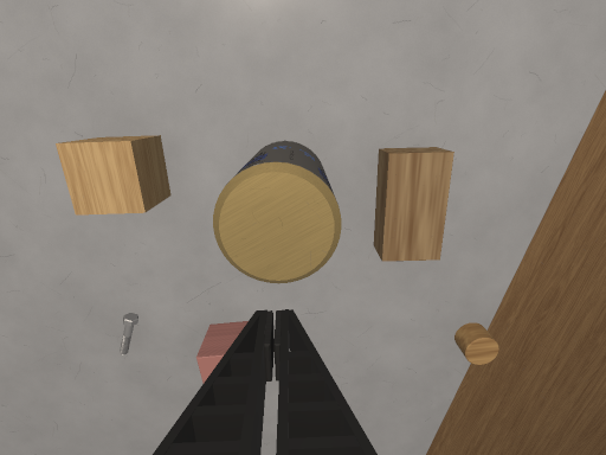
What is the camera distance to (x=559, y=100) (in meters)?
0.259

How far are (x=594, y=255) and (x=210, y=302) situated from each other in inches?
62.56

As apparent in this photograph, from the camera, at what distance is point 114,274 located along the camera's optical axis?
30.7 cm

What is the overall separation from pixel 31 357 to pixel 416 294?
0.400 meters

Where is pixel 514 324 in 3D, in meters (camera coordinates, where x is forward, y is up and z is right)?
(1.404, -0.416, 0.911)

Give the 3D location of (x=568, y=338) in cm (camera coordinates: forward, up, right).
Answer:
(143.3, -48.7, 116.9)

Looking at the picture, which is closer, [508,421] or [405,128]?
[405,128]

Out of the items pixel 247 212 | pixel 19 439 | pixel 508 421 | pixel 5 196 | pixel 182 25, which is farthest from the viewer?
pixel 508 421

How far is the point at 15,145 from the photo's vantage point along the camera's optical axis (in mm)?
266

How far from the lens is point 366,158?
0.895 ft

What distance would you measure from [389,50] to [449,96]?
5.9 centimetres

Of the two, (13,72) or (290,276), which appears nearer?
(290,276)

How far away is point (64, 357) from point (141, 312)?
10.4 cm

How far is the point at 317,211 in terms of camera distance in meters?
0.161

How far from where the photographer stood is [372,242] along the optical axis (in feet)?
0.980

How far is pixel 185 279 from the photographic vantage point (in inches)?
12.20

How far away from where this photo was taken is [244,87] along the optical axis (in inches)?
9.97
